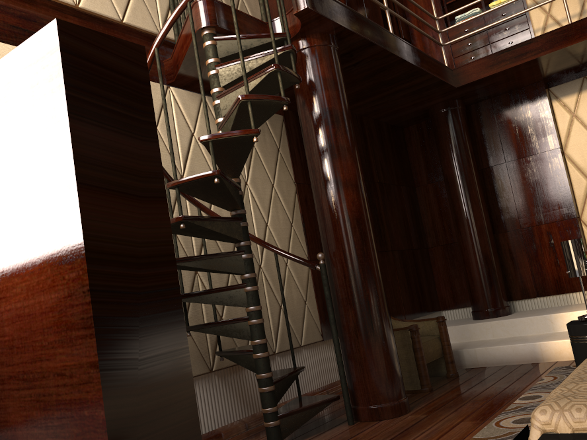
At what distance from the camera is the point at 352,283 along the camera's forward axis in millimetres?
3233

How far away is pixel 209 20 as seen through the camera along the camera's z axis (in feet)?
10.2

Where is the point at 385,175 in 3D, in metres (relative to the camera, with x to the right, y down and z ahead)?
(0.83, -0.40, 5.29)

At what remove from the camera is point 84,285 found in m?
1.49

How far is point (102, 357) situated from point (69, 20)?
2445 millimetres

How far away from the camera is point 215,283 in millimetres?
3584

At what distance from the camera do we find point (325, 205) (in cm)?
333

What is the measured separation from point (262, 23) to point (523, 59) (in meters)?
2.25

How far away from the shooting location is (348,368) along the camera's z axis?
10.7 feet

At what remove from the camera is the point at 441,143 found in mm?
5237

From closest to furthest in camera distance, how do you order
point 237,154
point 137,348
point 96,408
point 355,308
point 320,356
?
point 96,408
point 137,348
point 237,154
point 355,308
point 320,356

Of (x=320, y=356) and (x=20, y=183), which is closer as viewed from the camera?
(x=20, y=183)

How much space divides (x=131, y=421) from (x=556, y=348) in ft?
10.9

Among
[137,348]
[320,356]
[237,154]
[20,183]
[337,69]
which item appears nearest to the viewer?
[137,348]

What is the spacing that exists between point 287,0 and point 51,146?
3465 millimetres

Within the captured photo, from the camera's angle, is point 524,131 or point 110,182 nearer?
point 110,182

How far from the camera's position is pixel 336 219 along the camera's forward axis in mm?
3288

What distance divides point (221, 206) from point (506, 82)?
10.3 ft

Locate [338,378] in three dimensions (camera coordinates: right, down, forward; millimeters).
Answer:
(344, 1203, 4461)

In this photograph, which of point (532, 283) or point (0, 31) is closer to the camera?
point (0, 31)

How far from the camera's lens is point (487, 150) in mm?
5364

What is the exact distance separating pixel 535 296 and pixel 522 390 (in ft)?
6.70

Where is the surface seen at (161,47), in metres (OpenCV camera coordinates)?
(-0.86, -1.12, 3.81)
